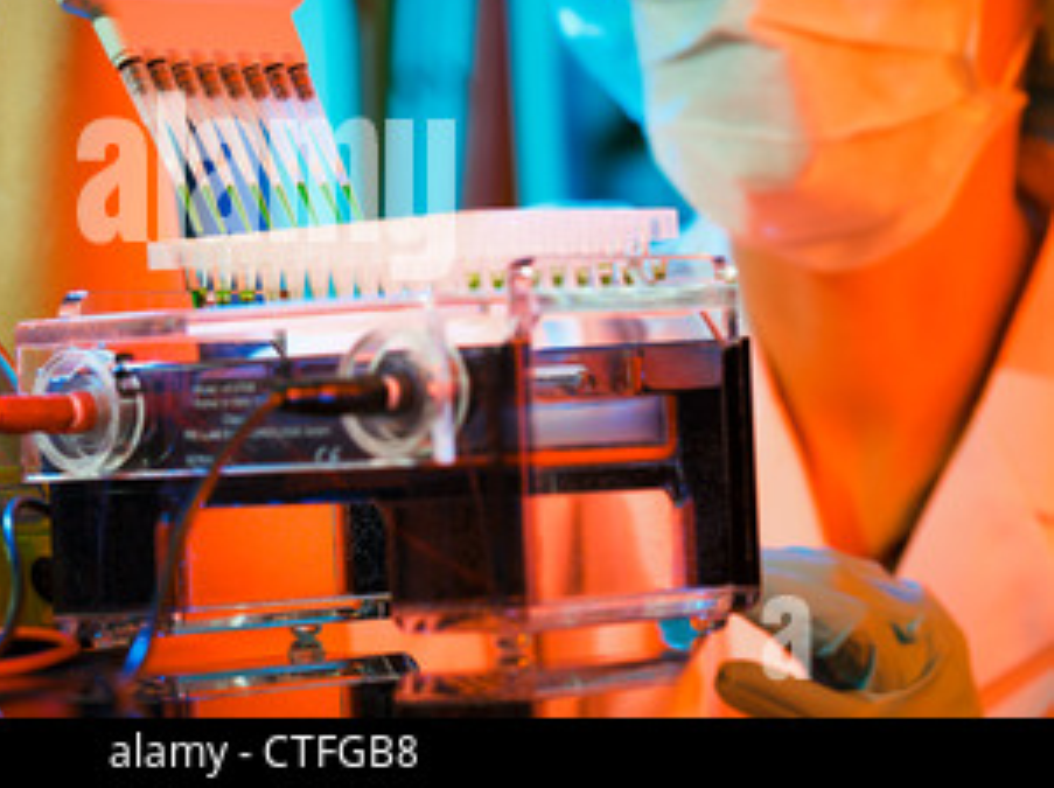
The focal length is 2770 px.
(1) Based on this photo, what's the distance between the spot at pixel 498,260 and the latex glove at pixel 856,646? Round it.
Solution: 11 inches
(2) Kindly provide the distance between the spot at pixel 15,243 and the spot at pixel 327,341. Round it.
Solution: 8 inches
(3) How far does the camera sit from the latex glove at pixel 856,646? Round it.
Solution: 36 inches
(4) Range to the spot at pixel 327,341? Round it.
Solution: 29 inches
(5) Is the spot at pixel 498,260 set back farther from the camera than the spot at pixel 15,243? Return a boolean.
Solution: false
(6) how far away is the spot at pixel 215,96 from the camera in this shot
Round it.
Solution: 31 inches
